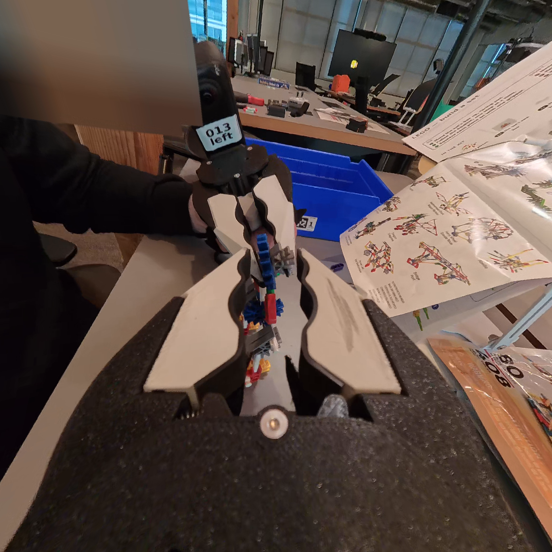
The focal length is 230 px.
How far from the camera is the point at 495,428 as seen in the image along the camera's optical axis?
0.220 metres

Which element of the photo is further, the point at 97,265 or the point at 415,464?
the point at 97,265

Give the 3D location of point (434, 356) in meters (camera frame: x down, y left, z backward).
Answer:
(0.101, -0.198, -0.289)

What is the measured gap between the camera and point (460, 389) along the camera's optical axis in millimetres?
260

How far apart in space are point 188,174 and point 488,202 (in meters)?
0.562

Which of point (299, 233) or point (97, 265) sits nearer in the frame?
point (299, 233)

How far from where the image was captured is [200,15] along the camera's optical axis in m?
4.279

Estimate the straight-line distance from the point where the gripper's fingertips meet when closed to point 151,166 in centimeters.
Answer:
76.4

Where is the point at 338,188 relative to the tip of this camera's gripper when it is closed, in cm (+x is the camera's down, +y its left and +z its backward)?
(-20.0, -15.2, -41.4)

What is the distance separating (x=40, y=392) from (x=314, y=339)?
1.069ft

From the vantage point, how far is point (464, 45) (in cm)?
81.4

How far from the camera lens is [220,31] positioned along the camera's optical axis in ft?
13.877

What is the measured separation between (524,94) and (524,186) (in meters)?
0.184

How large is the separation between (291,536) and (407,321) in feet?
0.880

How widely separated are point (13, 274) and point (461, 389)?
1.645 ft

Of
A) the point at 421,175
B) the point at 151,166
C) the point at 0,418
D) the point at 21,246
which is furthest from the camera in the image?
the point at 151,166

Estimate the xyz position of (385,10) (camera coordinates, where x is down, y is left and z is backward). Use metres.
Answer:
(-5.639, -2.324, -4.919)

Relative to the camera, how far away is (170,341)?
0.247 ft

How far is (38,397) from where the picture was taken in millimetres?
241

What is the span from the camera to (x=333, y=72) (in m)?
4.894

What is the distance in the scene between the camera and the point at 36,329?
0.844 ft

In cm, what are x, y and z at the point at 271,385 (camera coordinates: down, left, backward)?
(11.1, 0.4, -23.5)

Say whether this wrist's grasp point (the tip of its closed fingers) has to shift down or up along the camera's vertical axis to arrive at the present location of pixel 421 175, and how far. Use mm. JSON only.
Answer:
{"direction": "up", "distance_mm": 122}

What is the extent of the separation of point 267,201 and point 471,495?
19.2 cm

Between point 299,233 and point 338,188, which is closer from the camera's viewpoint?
point 299,233

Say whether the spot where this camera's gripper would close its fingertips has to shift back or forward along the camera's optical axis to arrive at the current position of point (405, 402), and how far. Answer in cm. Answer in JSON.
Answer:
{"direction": "back", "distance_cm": 9.3}

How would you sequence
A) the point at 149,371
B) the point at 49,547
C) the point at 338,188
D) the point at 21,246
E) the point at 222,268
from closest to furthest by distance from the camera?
the point at 49,547
the point at 149,371
the point at 222,268
the point at 21,246
the point at 338,188
